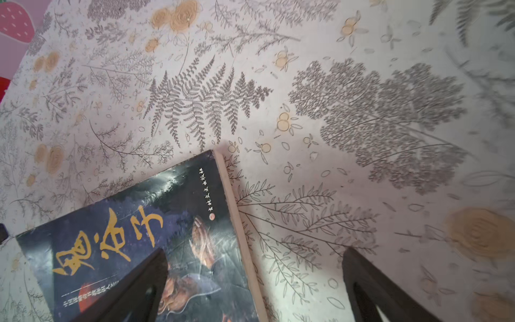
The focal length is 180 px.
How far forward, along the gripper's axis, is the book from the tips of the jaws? 5.9 cm
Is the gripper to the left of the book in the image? No
